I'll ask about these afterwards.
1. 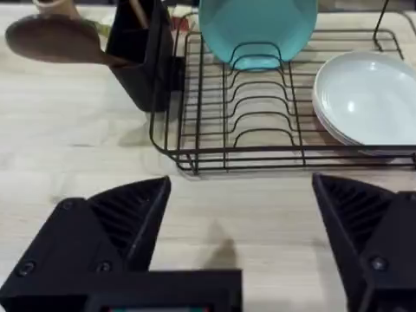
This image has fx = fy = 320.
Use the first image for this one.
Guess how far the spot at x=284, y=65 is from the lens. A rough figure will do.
529 millimetres
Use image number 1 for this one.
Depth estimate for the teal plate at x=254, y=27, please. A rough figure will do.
497 millimetres
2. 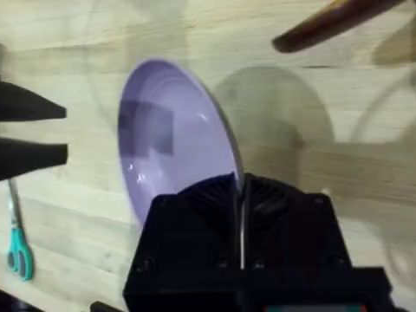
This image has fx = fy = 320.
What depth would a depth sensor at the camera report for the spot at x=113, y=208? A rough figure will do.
526 millimetres
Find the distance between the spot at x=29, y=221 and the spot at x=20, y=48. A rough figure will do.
331 millimetres
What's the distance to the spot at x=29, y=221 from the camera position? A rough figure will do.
656 millimetres
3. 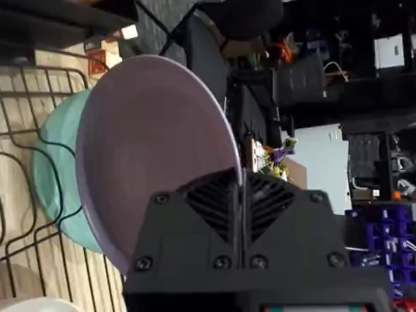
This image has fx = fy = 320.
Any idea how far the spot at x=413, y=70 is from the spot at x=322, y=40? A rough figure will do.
1199 millimetres
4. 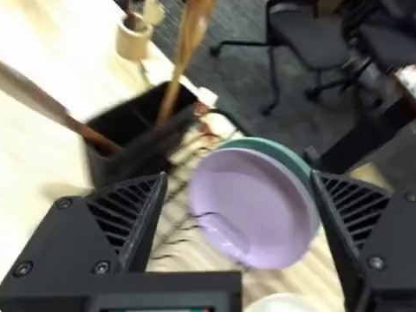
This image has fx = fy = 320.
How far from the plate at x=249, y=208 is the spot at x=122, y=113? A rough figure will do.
202 millimetres
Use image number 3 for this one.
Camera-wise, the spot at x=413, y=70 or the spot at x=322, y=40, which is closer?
the spot at x=413, y=70
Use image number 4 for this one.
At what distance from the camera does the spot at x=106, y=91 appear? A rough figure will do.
541 millimetres
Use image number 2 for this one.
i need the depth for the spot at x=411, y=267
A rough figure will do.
301 millimetres
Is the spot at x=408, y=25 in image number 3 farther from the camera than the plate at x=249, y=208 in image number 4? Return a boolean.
true
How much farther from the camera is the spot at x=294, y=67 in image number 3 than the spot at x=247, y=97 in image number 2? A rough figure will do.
2596 millimetres
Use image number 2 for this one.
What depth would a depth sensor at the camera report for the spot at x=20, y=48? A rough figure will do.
619 millimetres
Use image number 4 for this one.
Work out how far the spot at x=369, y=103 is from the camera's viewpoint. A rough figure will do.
2355 millimetres
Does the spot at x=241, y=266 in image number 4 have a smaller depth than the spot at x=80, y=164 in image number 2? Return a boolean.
true
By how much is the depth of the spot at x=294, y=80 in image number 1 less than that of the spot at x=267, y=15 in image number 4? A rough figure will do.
1305 millimetres
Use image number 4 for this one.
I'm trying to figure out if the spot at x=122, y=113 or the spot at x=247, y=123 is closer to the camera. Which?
the spot at x=122, y=113
